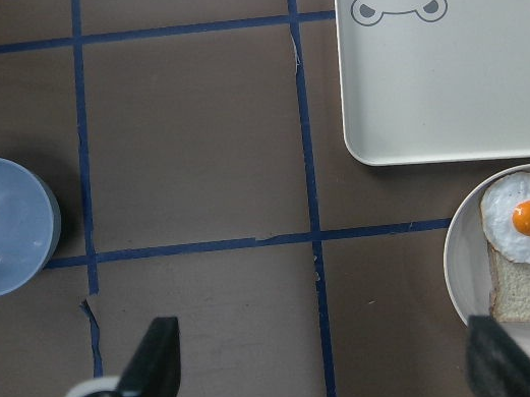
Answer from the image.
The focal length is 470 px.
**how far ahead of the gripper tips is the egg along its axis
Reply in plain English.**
Around 29.7 cm to go.

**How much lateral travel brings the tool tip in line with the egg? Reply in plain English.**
22.7 cm to the right, approximately.

